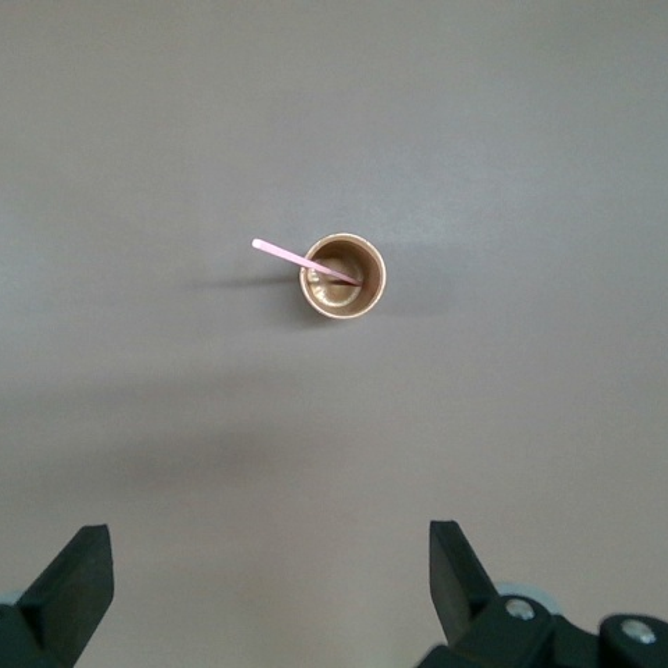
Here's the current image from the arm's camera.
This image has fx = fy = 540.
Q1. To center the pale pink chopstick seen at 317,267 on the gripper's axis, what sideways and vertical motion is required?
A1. Move 2.5 cm to the right and 8.4 cm up.

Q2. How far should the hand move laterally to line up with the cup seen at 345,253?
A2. Just about 5.7 cm to the right.

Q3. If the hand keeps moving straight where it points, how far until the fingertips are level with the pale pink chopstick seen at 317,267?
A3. 38.1 cm or so.

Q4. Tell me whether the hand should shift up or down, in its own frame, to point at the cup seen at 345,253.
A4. In gripper coordinates, the vertical direction toward the cup seen at 345,253 is up.

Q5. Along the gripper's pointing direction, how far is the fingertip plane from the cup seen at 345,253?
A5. 43.0 cm from the fingertips.

